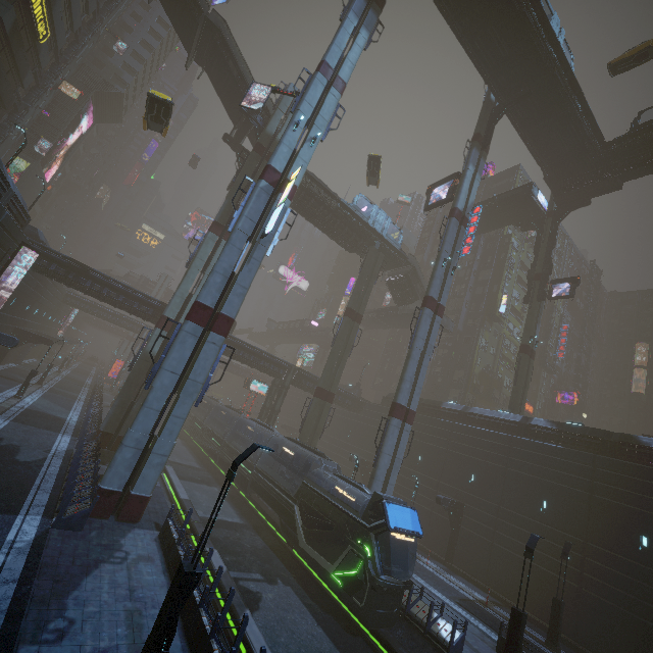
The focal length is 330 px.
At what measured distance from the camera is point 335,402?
43.2 metres

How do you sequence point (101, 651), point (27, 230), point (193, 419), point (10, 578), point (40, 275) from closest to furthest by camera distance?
point (101, 651) < point (10, 578) < point (27, 230) < point (40, 275) < point (193, 419)

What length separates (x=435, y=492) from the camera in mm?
32312

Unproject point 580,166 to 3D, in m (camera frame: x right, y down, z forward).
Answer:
(27.16, -17.10, 34.97)

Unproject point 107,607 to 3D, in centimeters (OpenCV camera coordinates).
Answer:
(-624, 802, 931)

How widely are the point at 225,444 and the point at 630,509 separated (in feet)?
104

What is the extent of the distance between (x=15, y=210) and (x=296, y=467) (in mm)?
26043

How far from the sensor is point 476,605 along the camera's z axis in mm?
20625

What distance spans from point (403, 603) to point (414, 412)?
11.5m

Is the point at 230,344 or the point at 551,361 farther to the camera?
the point at 551,361

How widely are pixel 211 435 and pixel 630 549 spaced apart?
35650 millimetres

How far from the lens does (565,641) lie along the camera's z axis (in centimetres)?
2039

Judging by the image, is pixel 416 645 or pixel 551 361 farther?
pixel 551 361

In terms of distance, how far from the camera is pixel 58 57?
3816 centimetres

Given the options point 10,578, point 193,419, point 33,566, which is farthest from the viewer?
point 193,419

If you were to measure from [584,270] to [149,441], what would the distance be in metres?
91.6

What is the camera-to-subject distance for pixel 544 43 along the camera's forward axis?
2705 cm

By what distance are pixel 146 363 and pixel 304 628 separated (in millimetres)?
19120

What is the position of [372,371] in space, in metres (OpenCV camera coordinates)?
(9.92, 9.70, 69.75)

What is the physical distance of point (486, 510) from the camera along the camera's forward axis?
28.1 metres

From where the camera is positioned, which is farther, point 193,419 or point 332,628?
point 193,419

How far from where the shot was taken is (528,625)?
20516 millimetres

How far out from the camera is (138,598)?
10117mm
